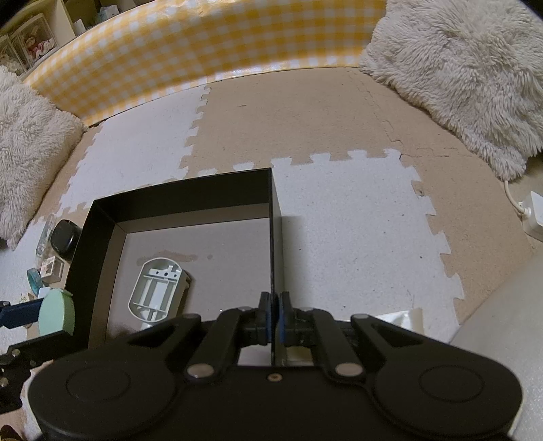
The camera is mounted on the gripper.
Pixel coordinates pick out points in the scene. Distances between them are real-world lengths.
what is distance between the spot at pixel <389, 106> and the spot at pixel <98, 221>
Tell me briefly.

448 mm

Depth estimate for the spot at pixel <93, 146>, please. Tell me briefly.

Roughly 433 mm from the viewpoint.

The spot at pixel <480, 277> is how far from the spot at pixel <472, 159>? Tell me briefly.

Close to 190 mm.

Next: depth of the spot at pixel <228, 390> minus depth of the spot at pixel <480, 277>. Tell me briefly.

About -149 mm.

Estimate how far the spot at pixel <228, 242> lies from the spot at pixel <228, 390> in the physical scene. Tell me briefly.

Straight line: 211 mm.

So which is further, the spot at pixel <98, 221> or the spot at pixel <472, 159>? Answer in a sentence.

The spot at pixel <472, 159> sits farther back.

